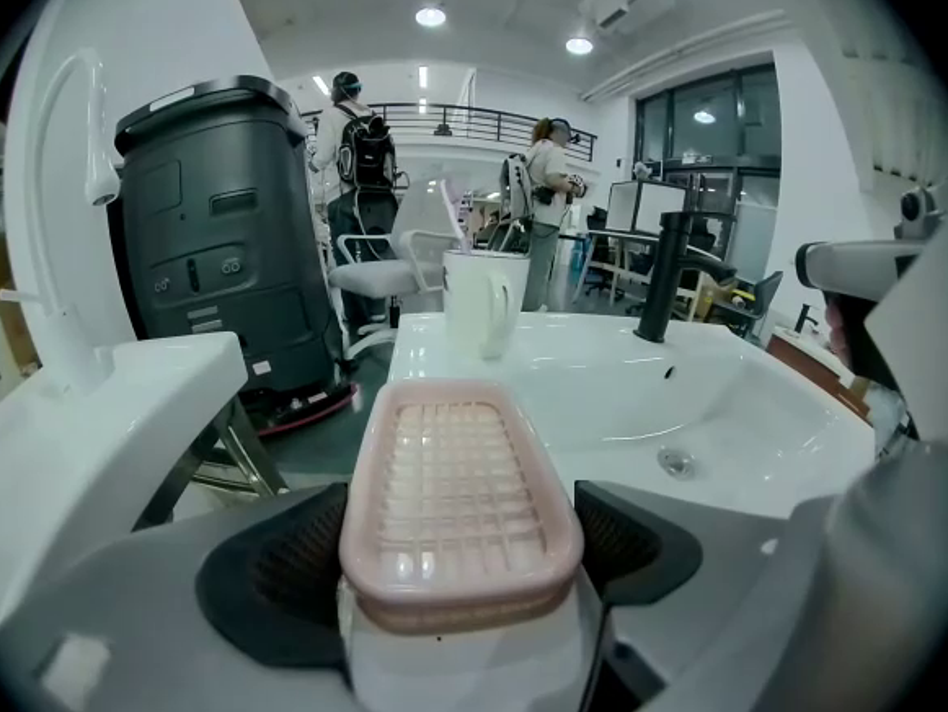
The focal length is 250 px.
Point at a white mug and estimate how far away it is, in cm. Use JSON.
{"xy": [478, 298], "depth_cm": 19.2}
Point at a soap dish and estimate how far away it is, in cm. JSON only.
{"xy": [456, 480], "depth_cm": 10.5}
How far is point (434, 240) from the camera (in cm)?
93.5
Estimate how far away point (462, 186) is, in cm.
89.4
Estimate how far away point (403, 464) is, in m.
0.108
